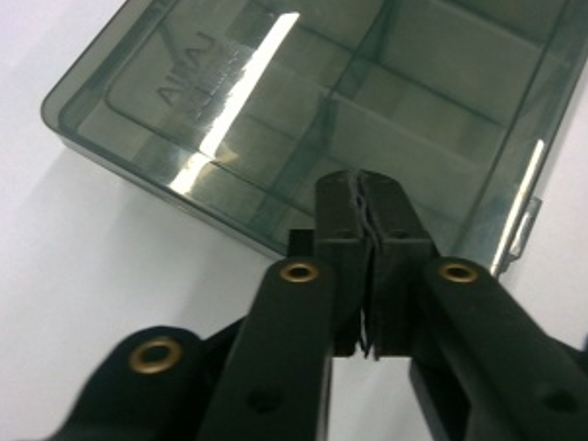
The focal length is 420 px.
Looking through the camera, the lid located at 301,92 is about 0.13 m away.
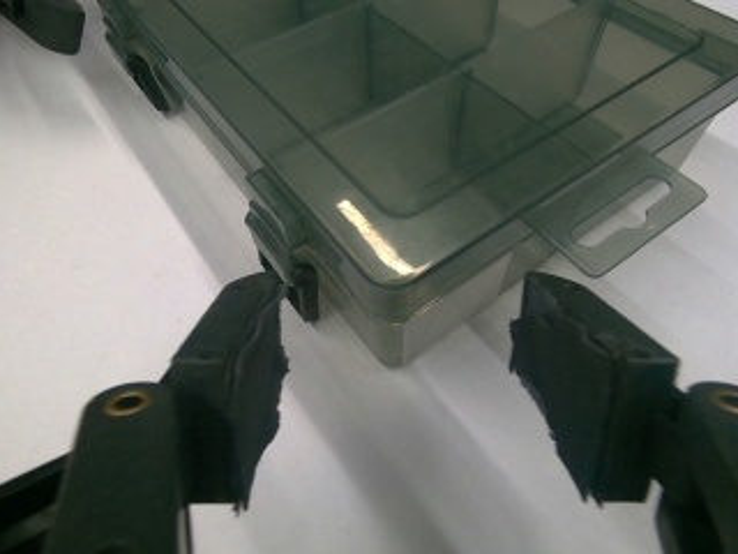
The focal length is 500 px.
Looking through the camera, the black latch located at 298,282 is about 0.13 m away.
